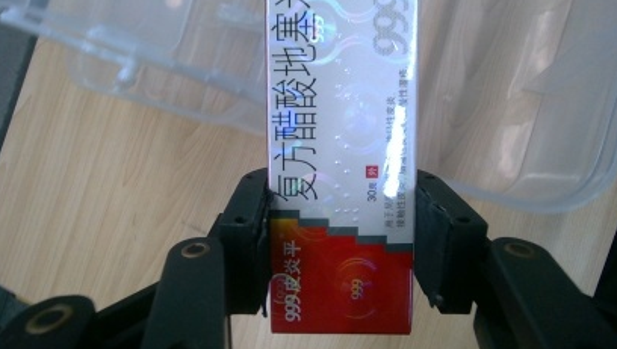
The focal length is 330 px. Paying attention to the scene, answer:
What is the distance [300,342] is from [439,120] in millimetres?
223

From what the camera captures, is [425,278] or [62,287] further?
[62,287]

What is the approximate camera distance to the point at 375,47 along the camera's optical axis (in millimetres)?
86

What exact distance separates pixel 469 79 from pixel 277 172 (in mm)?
241

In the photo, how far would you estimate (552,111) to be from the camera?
0.828ft

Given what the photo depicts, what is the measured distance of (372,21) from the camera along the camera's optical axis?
85 millimetres

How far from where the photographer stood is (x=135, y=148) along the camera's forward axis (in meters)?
0.34

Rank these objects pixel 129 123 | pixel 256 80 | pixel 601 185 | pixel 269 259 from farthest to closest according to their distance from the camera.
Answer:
pixel 129 123 → pixel 256 80 → pixel 601 185 → pixel 269 259

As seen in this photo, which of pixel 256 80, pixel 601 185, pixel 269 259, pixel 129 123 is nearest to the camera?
pixel 269 259

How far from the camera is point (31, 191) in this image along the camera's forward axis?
0.37 m

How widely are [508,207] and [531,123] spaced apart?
0.223 ft

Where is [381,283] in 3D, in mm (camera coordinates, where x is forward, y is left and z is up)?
(86, -19, -29)

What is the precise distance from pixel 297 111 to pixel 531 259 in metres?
0.06

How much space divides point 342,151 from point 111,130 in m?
0.35

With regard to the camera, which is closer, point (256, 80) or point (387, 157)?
point (387, 157)

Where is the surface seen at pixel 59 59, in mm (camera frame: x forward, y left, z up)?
(373, 288, 133)

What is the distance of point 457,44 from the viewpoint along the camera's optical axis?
272mm

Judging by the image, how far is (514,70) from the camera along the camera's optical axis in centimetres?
26.1

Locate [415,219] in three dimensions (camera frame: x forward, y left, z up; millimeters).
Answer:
(87, -28, -12)

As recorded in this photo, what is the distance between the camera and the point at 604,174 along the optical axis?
0.791 ft

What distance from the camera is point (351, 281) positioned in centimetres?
8.6

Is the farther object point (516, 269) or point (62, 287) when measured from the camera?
point (62, 287)

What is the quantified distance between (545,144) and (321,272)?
9.74 inches
